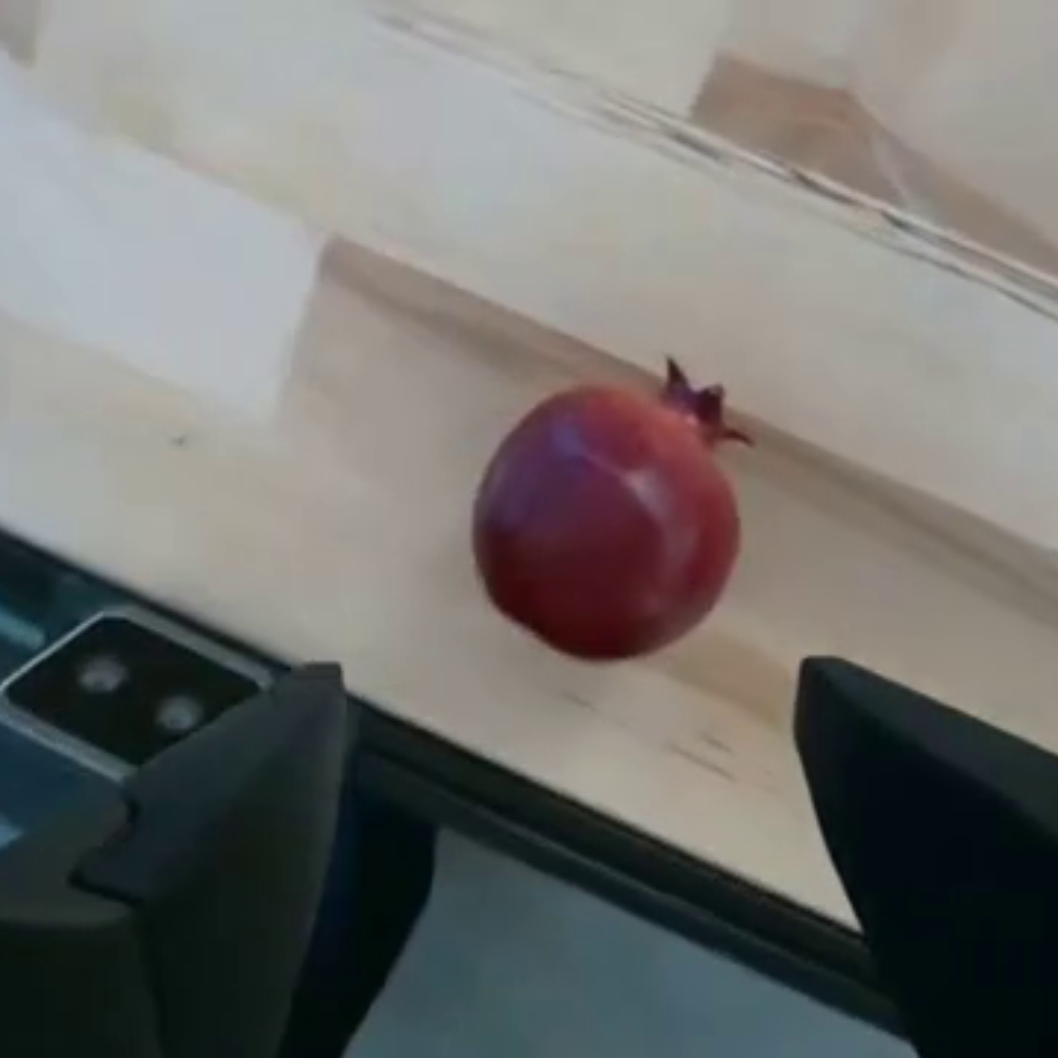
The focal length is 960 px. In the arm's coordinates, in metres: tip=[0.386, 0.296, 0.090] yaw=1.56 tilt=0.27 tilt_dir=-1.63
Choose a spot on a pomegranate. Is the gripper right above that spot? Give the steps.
Pomegranate: at (609, 527)
Where the gripper would land: (646, 542)
Gap right in the picture ≈ -0.007 m
Gap up in the picture ≈ 0.002 m
Picture right, in the arm's axes = (cos(yaw), sin(yaw)) = (cos(1.56), sin(1.56)) = (0.011, 1.000)
Picture up, in the arm's axes = (-sin(yaw), cos(yaw)) = (-1.000, 0.011)
Move = gap right · picture right + gap up · picture up = -0.007 · (0.011, 1.000) + 0.002 · (-1.000, 0.011) = (-0.002, -0.007) m
New position = tip + move = (0.386, 0.296) + (-0.002, -0.007) = (0.384, 0.289) m
Length of the move = √((-0.002)² + (-0.007)²) = 0.007 m
Lined up (within 0.02 m)? 0.007 < 0.02, so yes
